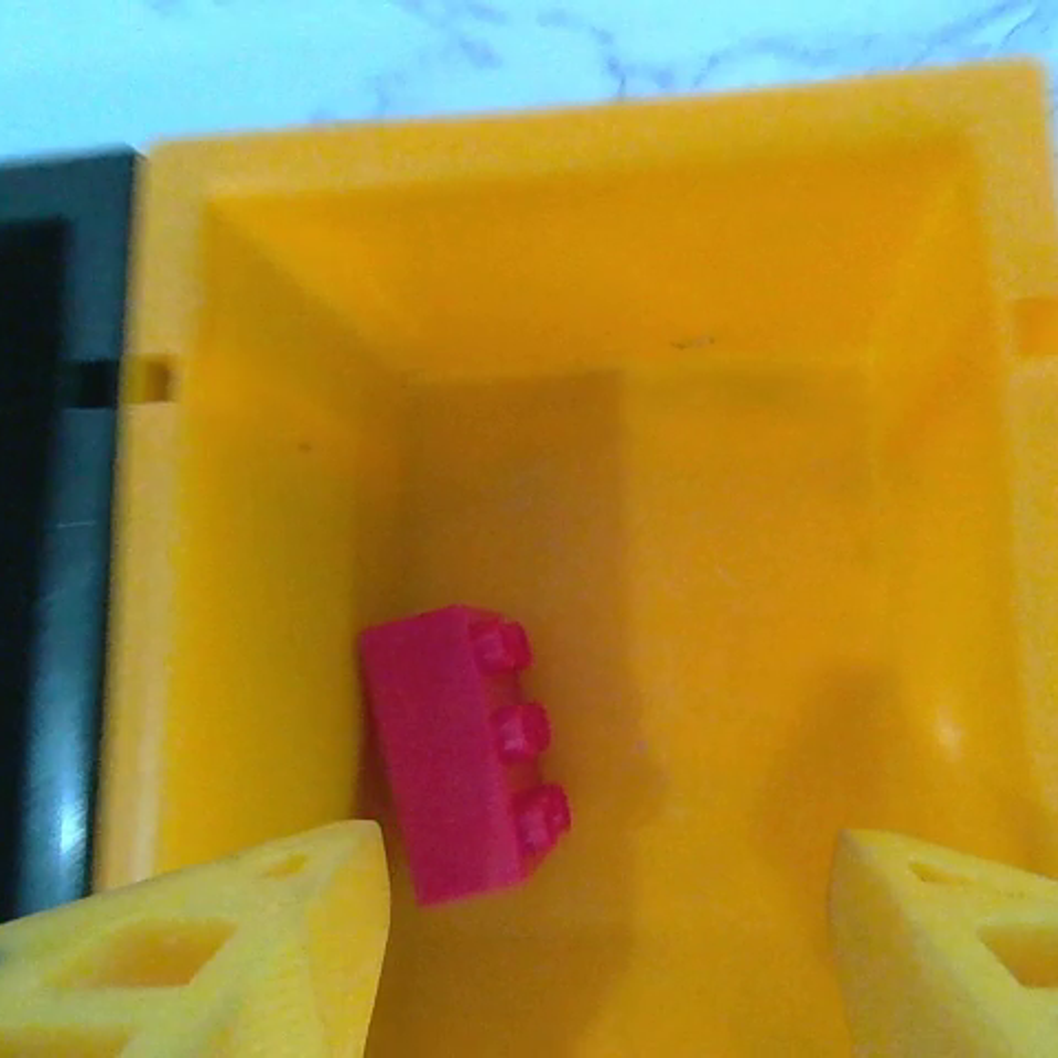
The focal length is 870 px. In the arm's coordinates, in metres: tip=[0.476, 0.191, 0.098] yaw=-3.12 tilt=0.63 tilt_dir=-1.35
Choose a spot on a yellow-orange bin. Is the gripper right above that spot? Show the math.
Yellow-orange bin: at (699, 386)
Spot straight below the gripper: (671, 792)
Error right in the image ≈ 0.008 m
Error up in the image ≈ 0.083 m
Image right, in the arm's axes = (cos(yaw), sin(yaw)) = (cos(-3.12), sin(-3.12)) = (-1.000, -0.022)
Image up, in the arm's axes = (-sin(yaw), cos(yaw)) = (0.022, -1.000)
Move = error right × image right + error up × image up = 0.008 × (-1.000, -0.022) + 0.083 × (0.022, -1.000) = (-0.006, -0.083) m
New position = tip + move = (0.476, 0.191) + (-0.006, -0.083) = (0.470, 0.108) m
Length of the move = √((-0.006)² + (-0.083)²) = 0.083 m
Lined up (within 0.02 m)? 0.083 ≥ 0.02, so no
